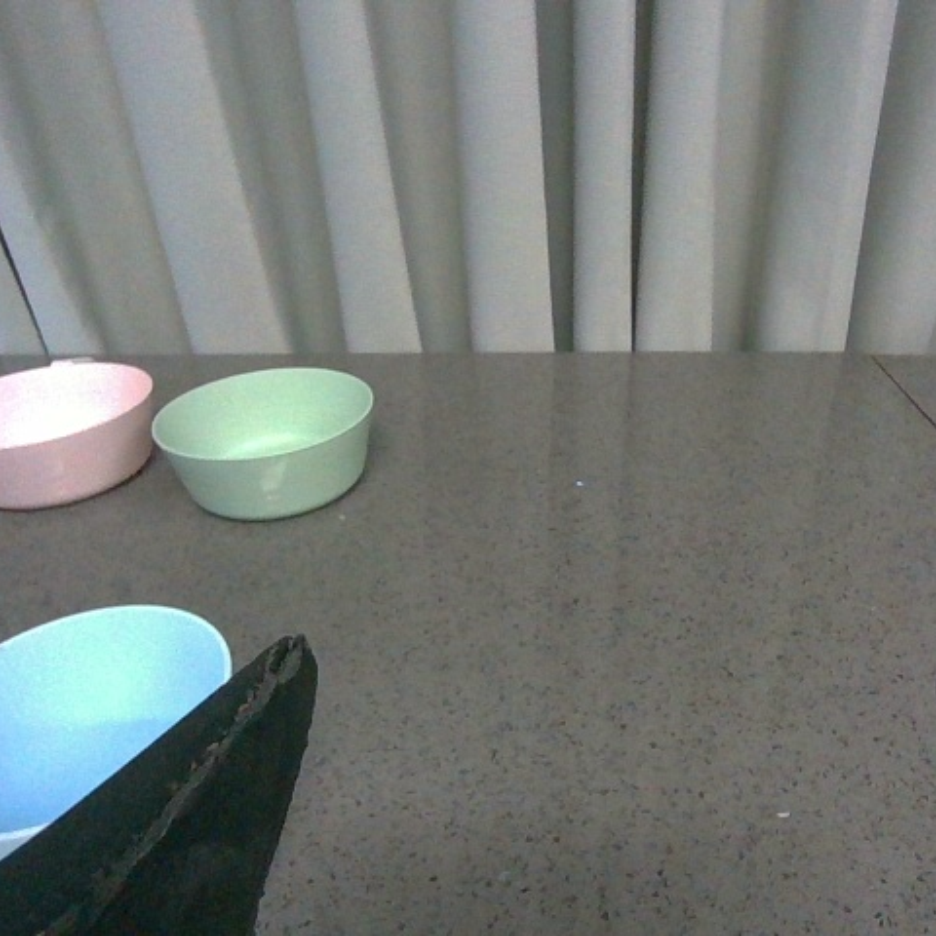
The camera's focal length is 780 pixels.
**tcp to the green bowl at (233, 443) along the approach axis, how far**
0.347 m.

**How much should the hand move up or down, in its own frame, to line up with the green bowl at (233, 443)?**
0.152 m down.

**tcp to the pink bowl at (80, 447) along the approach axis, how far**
0.293 m.

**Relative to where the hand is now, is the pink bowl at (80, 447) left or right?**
Left.

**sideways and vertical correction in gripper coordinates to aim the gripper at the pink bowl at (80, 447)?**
0.259 m left, then 0.125 m down.

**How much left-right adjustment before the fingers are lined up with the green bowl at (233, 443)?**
0.200 m left.

